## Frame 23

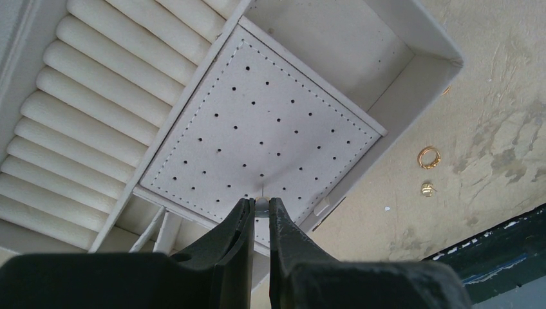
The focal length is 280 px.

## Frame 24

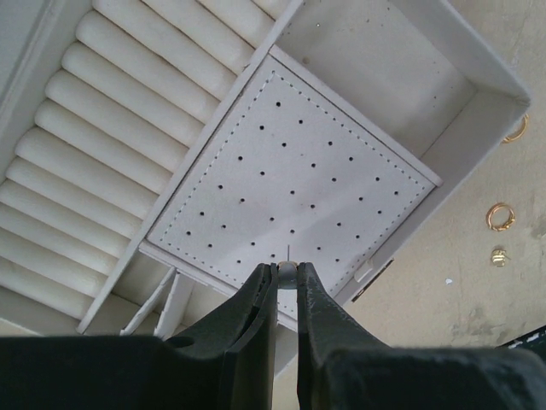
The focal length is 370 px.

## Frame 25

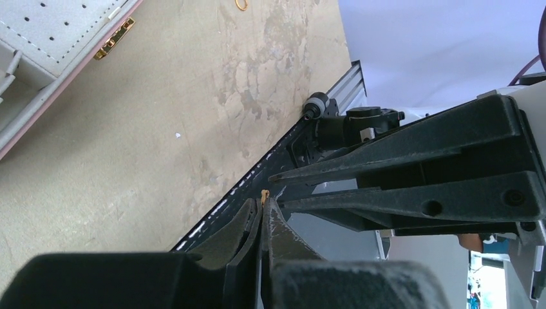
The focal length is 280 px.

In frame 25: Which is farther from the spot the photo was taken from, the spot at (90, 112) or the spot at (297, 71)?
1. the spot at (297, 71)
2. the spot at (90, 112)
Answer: 1.
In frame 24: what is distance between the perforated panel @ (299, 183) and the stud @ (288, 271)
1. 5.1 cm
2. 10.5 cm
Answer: 1.
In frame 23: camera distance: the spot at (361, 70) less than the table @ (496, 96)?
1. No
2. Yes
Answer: 2.
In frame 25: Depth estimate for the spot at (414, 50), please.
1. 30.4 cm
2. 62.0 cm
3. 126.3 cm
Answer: 2.
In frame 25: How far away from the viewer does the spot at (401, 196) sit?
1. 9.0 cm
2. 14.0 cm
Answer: 2.
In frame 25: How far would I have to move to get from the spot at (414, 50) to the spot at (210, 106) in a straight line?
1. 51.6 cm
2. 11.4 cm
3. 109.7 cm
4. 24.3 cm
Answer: 1.
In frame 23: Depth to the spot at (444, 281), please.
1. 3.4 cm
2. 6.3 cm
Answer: 1.
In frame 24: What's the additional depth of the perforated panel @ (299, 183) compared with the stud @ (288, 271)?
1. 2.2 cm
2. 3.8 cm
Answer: 2.
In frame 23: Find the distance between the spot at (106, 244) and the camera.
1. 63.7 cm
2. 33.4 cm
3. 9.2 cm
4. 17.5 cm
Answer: 4.
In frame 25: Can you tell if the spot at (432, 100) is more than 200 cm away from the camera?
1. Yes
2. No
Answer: 2.
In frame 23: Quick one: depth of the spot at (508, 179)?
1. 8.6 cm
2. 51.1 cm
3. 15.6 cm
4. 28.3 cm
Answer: 4.
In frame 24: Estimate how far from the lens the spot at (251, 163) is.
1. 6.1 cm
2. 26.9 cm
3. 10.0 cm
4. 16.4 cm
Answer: 4.
